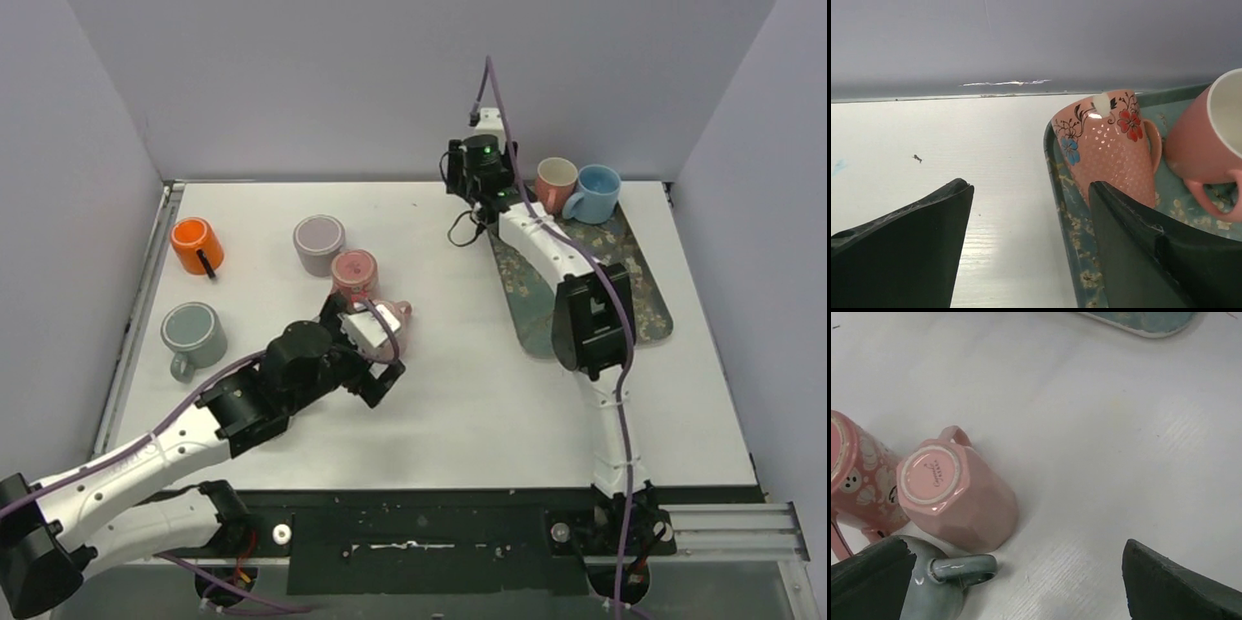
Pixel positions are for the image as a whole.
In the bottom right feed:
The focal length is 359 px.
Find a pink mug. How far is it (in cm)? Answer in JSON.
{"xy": [956, 496], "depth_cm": 25.5}
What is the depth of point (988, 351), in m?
0.42
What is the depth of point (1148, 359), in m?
0.38
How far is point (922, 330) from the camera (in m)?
0.45
